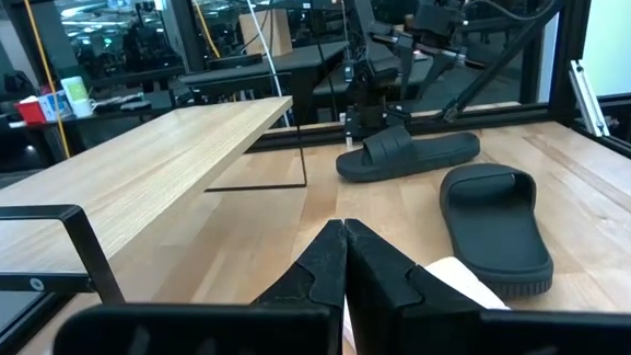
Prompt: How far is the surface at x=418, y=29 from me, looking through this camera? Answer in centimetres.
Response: 50.7 cm

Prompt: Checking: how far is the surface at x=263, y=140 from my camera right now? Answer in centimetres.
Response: 81.1 cm

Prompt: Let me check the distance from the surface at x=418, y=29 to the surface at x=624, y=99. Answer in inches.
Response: 19.5 in

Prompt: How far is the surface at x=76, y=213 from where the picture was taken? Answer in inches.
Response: 6.4 in

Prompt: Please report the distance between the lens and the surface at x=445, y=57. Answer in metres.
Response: 0.504 m

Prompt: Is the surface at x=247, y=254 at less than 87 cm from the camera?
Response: Yes

